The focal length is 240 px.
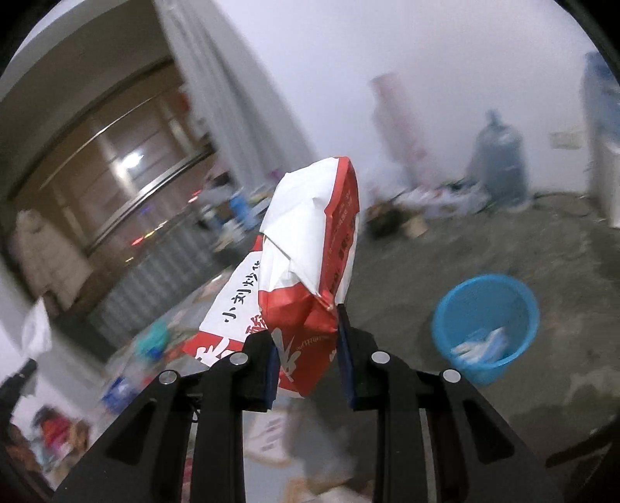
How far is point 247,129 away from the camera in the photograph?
4.298 ft

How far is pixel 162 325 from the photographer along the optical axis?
18.51 inches

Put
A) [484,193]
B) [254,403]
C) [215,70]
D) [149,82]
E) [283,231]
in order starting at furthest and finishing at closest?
[149,82] → [215,70] → [484,193] → [283,231] → [254,403]

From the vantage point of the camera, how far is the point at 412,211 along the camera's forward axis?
1.147 metres

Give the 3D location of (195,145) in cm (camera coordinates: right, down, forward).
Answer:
(-121.5, -120.5, 219.9)

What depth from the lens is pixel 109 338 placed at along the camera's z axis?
184.9 centimetres

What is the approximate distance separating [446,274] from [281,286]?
91.1 cm

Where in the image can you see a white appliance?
[608, 174]

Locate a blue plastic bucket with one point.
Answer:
[488,372]

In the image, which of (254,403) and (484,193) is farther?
(484,193)

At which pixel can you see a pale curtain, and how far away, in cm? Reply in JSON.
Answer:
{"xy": [233, 97], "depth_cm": 119.4}

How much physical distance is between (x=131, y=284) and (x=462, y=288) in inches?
104.85

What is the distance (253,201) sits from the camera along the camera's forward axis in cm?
132.0

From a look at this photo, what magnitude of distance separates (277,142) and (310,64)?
0.556m

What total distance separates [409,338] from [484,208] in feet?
2.564

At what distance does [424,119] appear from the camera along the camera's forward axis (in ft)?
3.573

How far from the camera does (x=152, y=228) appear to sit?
204.2cm

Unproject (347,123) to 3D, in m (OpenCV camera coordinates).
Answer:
(0.245, -0.806, 1.280)

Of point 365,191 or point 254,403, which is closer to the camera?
point 254,403

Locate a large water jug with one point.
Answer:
(498, 163)

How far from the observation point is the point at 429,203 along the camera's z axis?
109.2 centimetres
